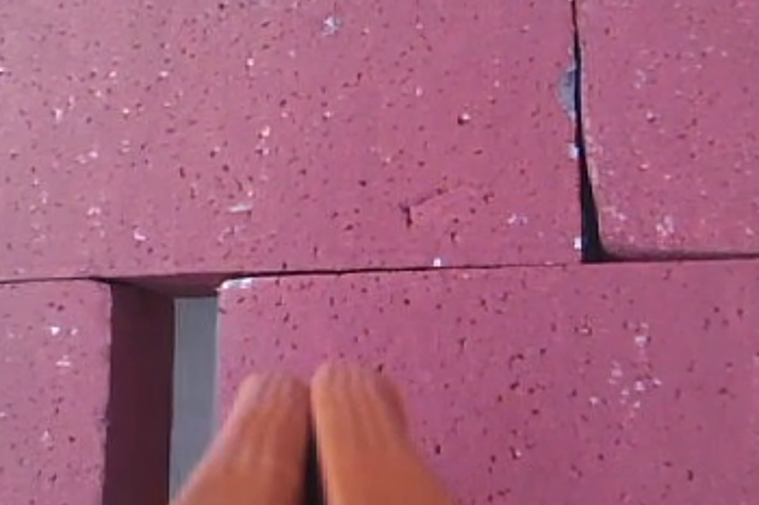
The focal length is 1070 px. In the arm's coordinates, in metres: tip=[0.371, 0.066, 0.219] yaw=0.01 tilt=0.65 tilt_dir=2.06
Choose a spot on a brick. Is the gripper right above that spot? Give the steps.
Brick: pixel (744, 464)
Spot straight below the gripper: (528, 420)
Gap right in the picture ≈ 0.055 m
Gap up in the picture ≈ -0.011 m
Picture right, in the arm's axes = (cos(yaw), sin(yaw)) = (cos(0.01), sin(0.01)) = (1.000, 0.010)
Picture up, in the arm's axes = (-sin(yaw), cos(yaw)) = (-0.010, 1.000)
Move = gap right * picture right + gap up * picture up = 0.055 * (1.000, 0.010) + (-0.011) * (-0.010, 1.000) = (0.055, -0.010) m
New position = tip + move = (0.371, 0.066) + (0.055, -0.010) = (0.426, 0.056) m
Length of the move = sqrt(0.055^2 + (-0.010)^2) = 0.056 m
Lined up (within 0.02 m)? 0.056 >= 0.02, so no
